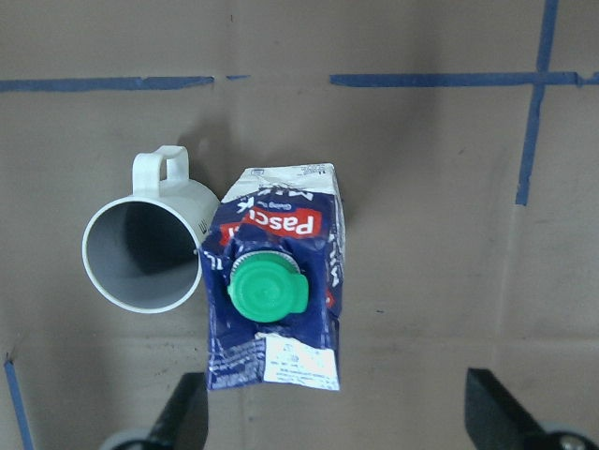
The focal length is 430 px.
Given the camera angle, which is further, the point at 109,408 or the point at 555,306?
the point at 109,408

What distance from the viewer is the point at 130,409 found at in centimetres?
44.3

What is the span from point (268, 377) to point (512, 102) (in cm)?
28.8

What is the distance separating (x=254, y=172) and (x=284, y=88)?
0.071m

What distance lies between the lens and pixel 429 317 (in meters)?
0.406

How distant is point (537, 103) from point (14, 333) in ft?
1.702

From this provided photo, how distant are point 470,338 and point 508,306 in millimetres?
47

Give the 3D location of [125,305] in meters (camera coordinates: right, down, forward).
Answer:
(-0.124, 0.057, 0.300)

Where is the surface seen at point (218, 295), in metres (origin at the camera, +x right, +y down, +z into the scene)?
(-0.041, 0.035, 0.203)

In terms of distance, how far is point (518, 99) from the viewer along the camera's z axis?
0.348m

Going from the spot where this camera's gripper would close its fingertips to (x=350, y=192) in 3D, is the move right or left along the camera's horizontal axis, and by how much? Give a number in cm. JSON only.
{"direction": "right", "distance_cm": 2.8}

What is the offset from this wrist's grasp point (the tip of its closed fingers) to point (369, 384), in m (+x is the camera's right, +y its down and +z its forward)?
(0.053, 0.101, 0.269)

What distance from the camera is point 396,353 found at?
41.8 cm

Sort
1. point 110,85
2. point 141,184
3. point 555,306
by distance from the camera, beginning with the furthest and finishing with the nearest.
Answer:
point 555,306 → point 110,85 → point 141,184

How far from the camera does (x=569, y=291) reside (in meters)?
0.397

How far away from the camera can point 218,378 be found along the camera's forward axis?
8.10 inches

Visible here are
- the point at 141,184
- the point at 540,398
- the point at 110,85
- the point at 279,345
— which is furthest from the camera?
the point at 540,398

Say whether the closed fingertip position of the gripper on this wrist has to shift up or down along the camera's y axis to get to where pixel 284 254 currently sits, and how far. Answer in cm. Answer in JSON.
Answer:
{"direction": "up", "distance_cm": 4.5}

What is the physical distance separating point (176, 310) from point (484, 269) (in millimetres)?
287

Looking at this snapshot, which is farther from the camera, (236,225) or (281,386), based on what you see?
(281,386)

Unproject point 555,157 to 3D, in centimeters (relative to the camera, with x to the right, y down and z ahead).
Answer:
(20.9, -5.4, 36.1)

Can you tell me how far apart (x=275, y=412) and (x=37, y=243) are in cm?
27.9

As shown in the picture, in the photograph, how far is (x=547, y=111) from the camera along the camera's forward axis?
350mm

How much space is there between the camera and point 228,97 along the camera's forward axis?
35.1 cm

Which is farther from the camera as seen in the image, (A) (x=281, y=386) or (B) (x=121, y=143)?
(A) (x=281, y=386)

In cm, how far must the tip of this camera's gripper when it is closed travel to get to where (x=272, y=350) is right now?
5.4

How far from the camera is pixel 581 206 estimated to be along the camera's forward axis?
0.373 metres
